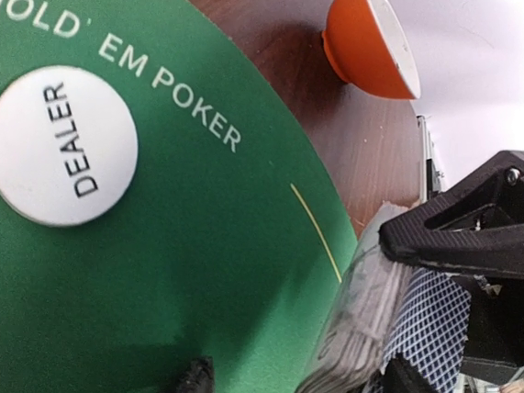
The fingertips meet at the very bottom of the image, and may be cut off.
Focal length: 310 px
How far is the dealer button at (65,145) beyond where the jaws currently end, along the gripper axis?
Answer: 0.5 centimetres.
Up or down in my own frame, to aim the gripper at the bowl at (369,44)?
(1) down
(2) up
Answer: 2
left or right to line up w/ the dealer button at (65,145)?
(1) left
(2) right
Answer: 1
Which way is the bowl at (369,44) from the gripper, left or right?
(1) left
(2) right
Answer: 2
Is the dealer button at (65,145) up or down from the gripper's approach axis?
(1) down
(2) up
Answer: 2
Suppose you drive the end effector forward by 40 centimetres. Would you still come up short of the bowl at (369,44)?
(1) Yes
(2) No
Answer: 2
